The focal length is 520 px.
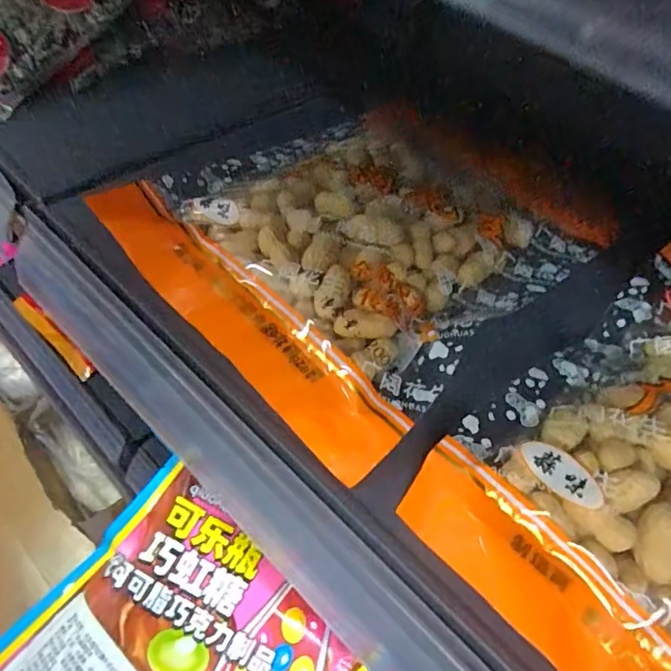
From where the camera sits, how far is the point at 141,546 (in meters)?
0.32

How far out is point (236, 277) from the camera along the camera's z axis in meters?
0.26

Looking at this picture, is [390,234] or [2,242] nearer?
[390,234]

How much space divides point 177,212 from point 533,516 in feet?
0.76

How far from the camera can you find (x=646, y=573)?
0.620 feet

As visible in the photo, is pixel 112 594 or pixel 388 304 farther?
pixel 112 594

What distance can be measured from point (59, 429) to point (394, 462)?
3.529ft

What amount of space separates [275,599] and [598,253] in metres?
0.28

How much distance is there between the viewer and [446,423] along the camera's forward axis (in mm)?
221

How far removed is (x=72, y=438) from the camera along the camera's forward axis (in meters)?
1.10

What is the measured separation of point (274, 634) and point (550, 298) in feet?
0.81

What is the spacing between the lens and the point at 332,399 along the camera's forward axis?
22.7cm

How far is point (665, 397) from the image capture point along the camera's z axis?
8.86 inches

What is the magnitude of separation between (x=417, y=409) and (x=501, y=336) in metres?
0.06

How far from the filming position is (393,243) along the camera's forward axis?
0.27m

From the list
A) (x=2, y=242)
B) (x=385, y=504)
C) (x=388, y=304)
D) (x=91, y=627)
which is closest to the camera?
(x=385, y=504)

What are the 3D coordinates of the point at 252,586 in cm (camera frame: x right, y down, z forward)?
(-5.0, 15.0, 31.2)

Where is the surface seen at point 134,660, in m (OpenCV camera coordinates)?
(-0.114, 0.184, 0.295)

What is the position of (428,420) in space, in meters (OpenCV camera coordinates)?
(0.040, 0.037, 0.224)

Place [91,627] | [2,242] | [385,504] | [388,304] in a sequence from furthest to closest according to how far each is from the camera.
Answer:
[2,242] > [91,627] > [388,304] > [385,504]

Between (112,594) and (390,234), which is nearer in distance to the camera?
(390,234)

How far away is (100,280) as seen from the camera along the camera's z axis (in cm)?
26.9

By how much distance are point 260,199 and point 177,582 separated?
8.95 inches
